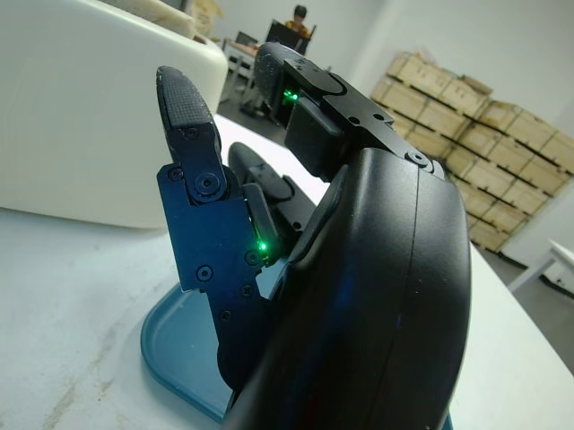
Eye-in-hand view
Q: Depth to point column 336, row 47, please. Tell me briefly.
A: I'd estimate 3.21 metres.
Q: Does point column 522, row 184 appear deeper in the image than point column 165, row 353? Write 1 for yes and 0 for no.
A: 1
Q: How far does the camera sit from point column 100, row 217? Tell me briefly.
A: Roughly 0.22 metres.
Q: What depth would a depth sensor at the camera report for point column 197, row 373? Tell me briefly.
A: I'd say 0.17 metres.
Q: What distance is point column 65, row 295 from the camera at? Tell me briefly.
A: Point column 65, row 295 sits about 0.17 metres away.
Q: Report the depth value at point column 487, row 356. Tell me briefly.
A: It's about 0.33 metres away.
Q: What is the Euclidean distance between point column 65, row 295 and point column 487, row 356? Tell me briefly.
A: Roughly 0.45 metres in a straight line.
